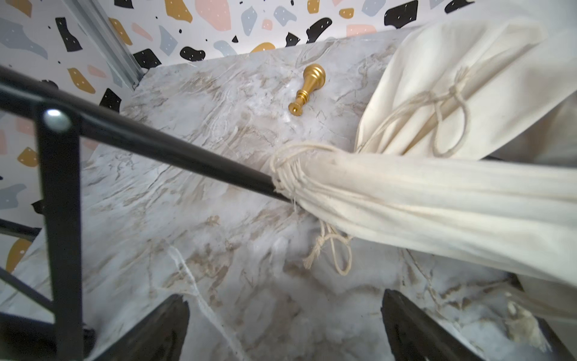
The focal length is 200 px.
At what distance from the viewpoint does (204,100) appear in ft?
0.971

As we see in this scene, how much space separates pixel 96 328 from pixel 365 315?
194mm

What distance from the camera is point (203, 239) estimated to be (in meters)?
0.176

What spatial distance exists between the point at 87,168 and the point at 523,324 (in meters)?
0.416

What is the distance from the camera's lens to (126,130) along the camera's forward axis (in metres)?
0.080

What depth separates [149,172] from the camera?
22.9 cm

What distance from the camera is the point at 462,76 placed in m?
0.127

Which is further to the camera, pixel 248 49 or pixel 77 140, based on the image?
pixel 248 49

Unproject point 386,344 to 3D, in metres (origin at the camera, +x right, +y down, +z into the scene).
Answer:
(0.062, 0.089, 0.123)

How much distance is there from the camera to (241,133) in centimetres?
24.6

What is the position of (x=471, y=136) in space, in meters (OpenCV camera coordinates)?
(0.099, -0.026, 0.107)

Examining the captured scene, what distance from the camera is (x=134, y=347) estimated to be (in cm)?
6.4

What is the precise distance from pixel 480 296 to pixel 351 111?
19.4 cm

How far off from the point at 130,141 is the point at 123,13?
425 millimetres

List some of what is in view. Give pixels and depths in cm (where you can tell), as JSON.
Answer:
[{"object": "soil bag", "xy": [437, 200]}, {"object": "stand leg", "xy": [187, 156], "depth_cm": 9.3}]

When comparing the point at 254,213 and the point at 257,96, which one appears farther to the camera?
the point at 257,96

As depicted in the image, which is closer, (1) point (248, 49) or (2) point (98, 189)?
(2) point (98, 189)

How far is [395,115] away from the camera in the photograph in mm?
150
